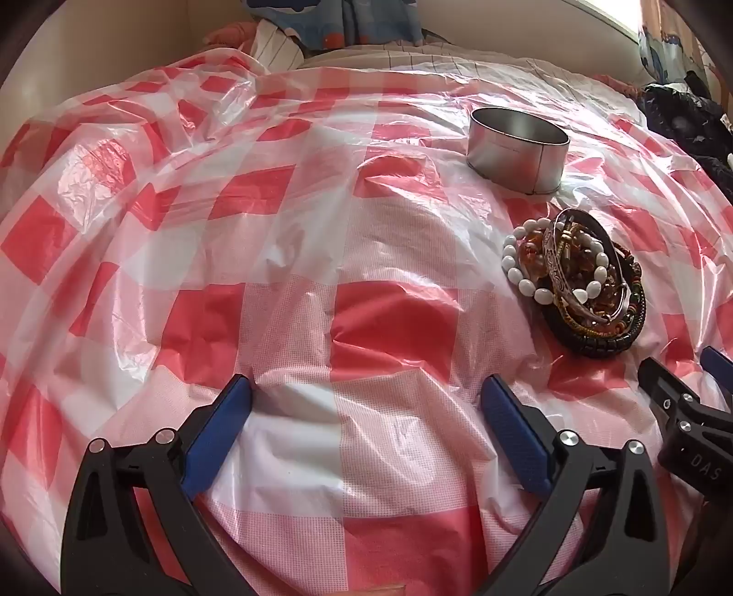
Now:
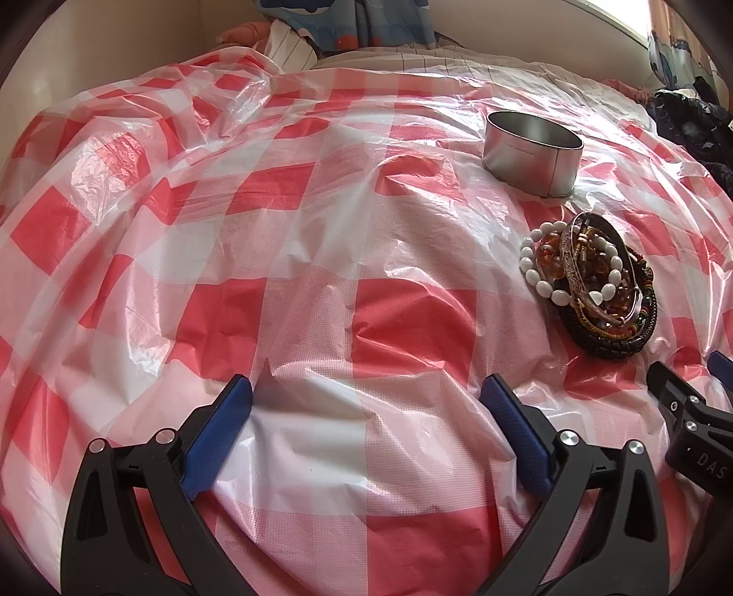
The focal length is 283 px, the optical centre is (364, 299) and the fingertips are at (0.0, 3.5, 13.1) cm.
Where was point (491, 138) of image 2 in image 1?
[475, 135]
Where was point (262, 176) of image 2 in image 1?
[244, 180]
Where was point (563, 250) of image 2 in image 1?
[545, 248]
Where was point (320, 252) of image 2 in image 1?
[299, 258]
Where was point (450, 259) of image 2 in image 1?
[429, 259]
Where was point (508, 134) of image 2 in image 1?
[492, 131]
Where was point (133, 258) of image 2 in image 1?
[119, 265]
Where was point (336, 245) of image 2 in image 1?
[315, 250]
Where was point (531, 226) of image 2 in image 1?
[515, 223]
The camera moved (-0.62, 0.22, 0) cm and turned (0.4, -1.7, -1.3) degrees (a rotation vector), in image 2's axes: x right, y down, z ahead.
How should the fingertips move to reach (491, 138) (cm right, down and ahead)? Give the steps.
In image 1: (475, 135)
Lens distortion: too large to triangulate
Depth by eye ≈ 20.1 cm
Right of the camera ≈ 11.1 cm
Down from the camera ≈ -14.1 cm
Offset = (right, down, depth) - fingertips = (11.1, -14.1, 20.1) - (0.0, 3.5, 13.1) = (11.1, -17.6, 7.0) cm
Would closing now pinch that exact spot? no
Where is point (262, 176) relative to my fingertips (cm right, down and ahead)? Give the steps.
In image 1: (244, 180)
Lens distortion: too large to triangulate
Depth by eye ≈ 19.6 cm
Right of the camera ≈ -8.0 cm
Down from the camera ≈ -9.6 cm
Offset = (right, down, depth) - fingertips = (-8.0, -9.6, 19.6) - (0.0, 3.5, 13.1) = (-8.0, -13.1, 6.5) cm
Would closing now pinch that exact spot? no
